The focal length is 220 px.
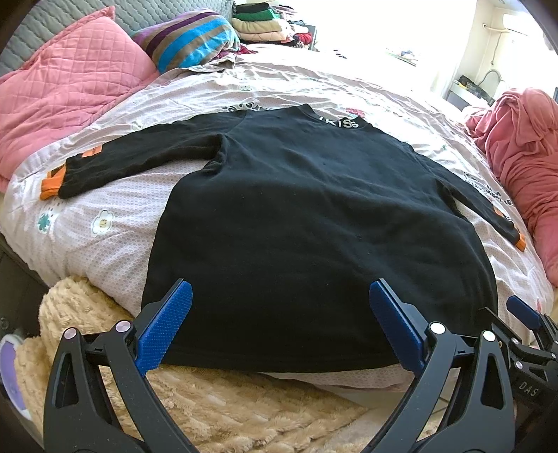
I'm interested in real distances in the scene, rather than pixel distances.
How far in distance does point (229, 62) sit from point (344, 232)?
0.772 m

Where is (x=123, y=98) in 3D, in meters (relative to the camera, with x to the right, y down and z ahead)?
(-0.479, -0.392, 0.450)

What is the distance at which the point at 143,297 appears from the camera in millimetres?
149

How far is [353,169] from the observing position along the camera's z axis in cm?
30.6

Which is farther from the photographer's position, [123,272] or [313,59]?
[313,59]

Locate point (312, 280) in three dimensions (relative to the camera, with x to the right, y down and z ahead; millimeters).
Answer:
(28, 46, 179)

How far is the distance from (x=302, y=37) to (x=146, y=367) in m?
2.491

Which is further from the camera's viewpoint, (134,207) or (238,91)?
(238,91)

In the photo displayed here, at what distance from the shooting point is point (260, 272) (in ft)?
0.580

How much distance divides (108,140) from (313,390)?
503 millimetres

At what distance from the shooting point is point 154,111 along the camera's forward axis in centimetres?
37.4

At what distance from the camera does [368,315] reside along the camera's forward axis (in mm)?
168

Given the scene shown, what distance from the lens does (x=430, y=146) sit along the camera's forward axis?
456mm

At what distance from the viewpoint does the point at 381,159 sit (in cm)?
34.3

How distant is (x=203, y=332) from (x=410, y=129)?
67.2 cm

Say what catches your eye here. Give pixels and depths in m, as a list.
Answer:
- black sweater (314,227): 0.206 m

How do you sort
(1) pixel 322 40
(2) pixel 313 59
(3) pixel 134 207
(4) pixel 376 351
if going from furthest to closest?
(1) pixel 322 40
(2) pixel 313 59
(3) pixel 134 207
(4) pixel 376 351

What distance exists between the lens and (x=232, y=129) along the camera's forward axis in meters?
0.316
